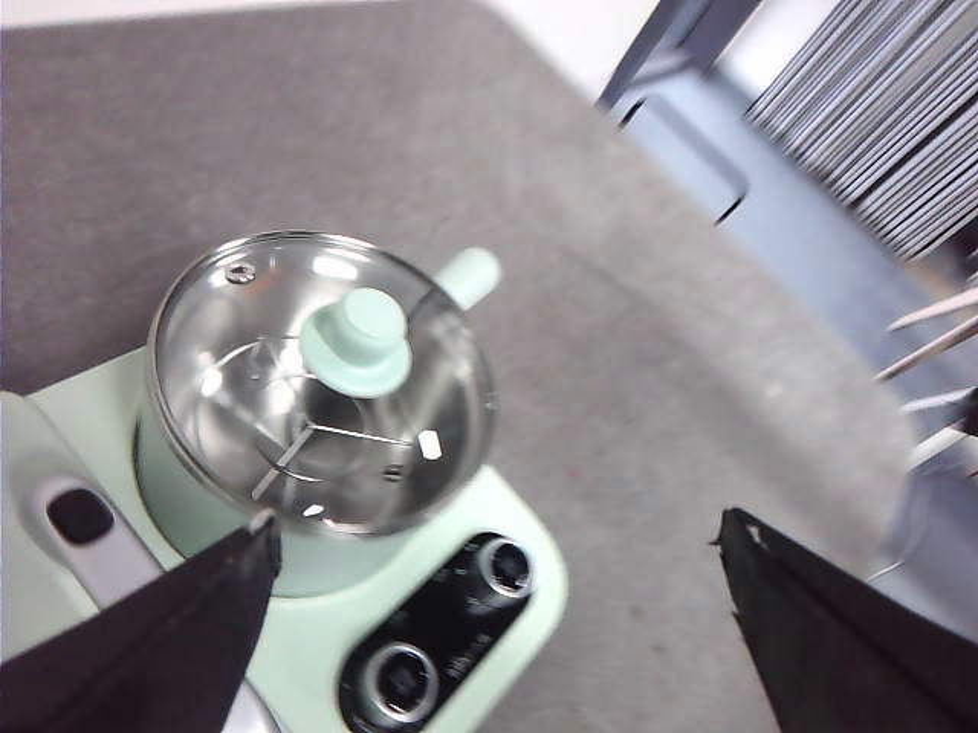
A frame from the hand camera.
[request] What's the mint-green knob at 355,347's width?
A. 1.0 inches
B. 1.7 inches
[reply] B
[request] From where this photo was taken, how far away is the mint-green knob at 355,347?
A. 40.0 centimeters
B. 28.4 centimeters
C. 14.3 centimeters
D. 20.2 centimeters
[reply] B
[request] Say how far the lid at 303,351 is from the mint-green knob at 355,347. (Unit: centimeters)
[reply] 2.3 centimeters
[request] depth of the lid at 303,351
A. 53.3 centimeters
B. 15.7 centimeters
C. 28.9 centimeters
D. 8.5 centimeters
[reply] C
